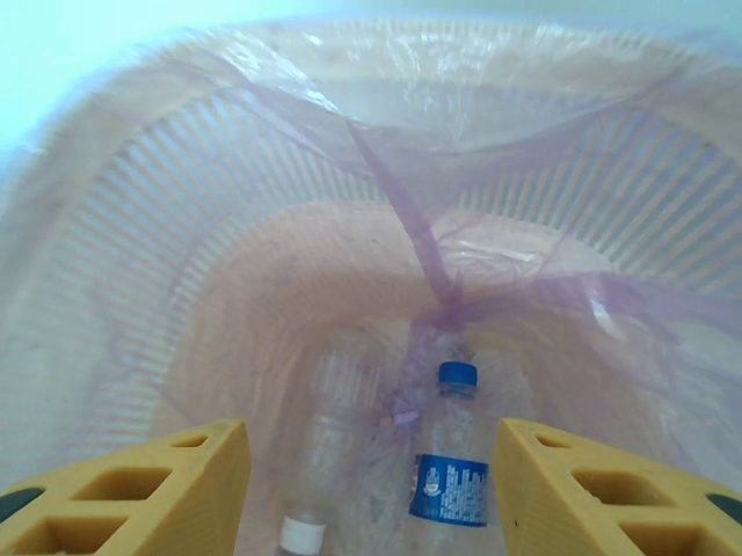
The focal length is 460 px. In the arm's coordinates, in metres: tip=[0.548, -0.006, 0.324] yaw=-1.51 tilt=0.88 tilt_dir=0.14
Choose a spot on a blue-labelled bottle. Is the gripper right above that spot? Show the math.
Blue-labelled bottle: pixel (450, 469)
Spot straight below the gripper: (410, 462)
Error right in the image ≈ 0.029 m
Error up in the image ≈ -0.005 m
Image right, in the arm's axes = (cos(yaw), sin(yaw)) = (cos(-1.51), sin(-1.51)) = (0.061, -0.998)
Image up, in the arm's axes = (-sin(yaw), cos(yaw)) = (0.998, 0.061)
Move = error right * image right + error up * image up = 0.029 * (0.061, -0.998) + (-0.005) * (0.998, 0.061) = (-0.003, -0.029) m
Target = tip + move = (0.548, -0.006) + (-0.003, -0.029) = (0.545, -0.035) m
Distance to move = sqrt((-0.003)^2 + (-0.029)^2) = 0.029 m
Lined up (within 0.02 m)? 0.029 >= 0.02, so no
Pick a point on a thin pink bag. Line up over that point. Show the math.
Thin pink bag: pixel (429, 232)
Spot straight below the gripper: (410, 462)
Error right in the image ≈ 0.018 m
Error up in the image ≈ 0.117 m
Image right, in the arm's axes = (cos(yaw), sin(yaw)) = (cos(-1.51), sin(-1.51)) = (0.061, -0.998)
Image up, in the arm's axes = (-sin(yaw), cos(yaw)) = (0.998, 0.061)
Move = error right * image right + error up * image up = 0.018 * (0.061, -0.998) + 0.117 * (0.998, 0.061) = (0.118, -0.011) m
Target = tip + move = (0.548, -0.006) + (0.118, -0.011) = (0.666, -0.017) m
Distance to move = sqrt(0.118^2 + (-0.011)^2) = 0.119 m
Lined up already (within 0.02 m)? 0.119 >= 0.02, so no
